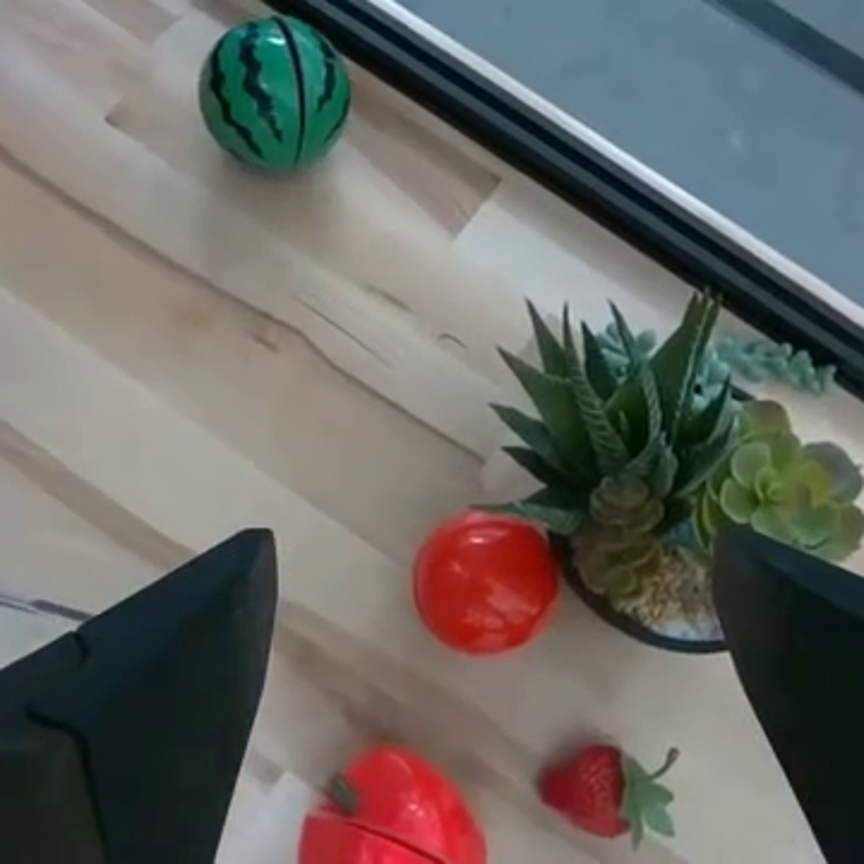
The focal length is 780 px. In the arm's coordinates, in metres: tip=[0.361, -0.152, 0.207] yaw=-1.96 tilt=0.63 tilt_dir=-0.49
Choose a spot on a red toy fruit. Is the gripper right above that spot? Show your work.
Red toy fruit: pixel (486, 567)
Where the gripper would land: (435, 614)
Gap right in the image ≈ 0.018 m
Gap up in the image ≈ 0.017 m
Image right, in the arm's axes = (cos(yaw), sin(yaw)) = (cos(-1.96), sin(-1.96)) = (-0.379, -0.925)
Image up, in the arm's axes = (-sin(yaw), cos(yaw)) = (0.925, -0.379)
Move = gap right · image right + gap up · image up = 0.018 · (-0.379, -0.925) + 0.017 · (0.925, -0.379) = (0.009, -0.023) m
Goal = tip + move = (0.361, -0.152) + (0.009, -0.023) = (0.370, -0.175) m
Distance to move = √(0.009² + (-0.023)²) = 0.025 m
Lined up (within 0.02 m)? 0.025 ≥ 0.02, so no
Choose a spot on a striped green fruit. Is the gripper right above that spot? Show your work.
Striped green fruit: pixel (272, 70)
Where the gripper would land: (435, 614)
Gap right in the image ≈ -0.068 m
Gap up in the image ≈ 0.206 m
Image right, in the arm's axes = (cos(yaw), sin(yaw)) = (cos(-1.96), sin(-1.96)) = (-0.379, -0.925)
Image up, in the arm's axes = (-sin(yaw), cos(yaw)) = (0.925, -0.379)
Move = gap right · image right + gap up · image up = -0.068 · (-0.379, -0.925) + 0.206 · (0.925, -0.379) = (0.216, -0.015) m
Goal = tip + move = (0.361, -0.152) + (0.216, -0.015) = (0.577, -0.167) m
Distance to move = √(0.216² + (-0.015)²) = 0.217 m
Lined up (within 0.02 m)? 0.217 ≥ 0.02, so no
